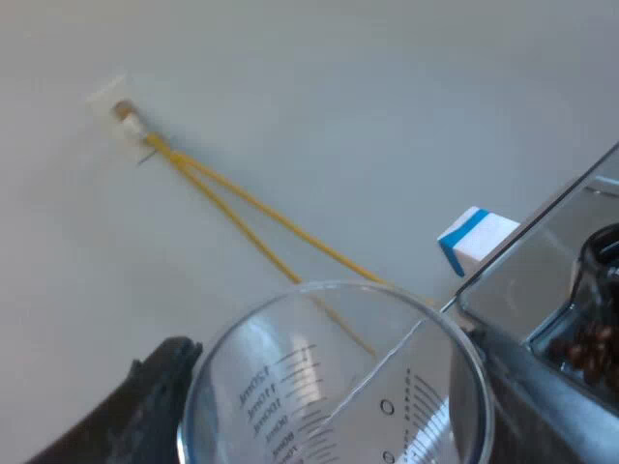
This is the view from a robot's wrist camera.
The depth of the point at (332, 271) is 116.6 centimeters.
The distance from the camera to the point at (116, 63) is 88.2 centimeters.
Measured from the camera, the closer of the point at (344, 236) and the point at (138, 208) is the point at (138, 208).
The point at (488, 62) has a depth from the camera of 115.7 centimeters.
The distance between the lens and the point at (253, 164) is 103.5 centimeters.
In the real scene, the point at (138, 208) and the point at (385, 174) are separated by 46.8 centimeters, point to point.
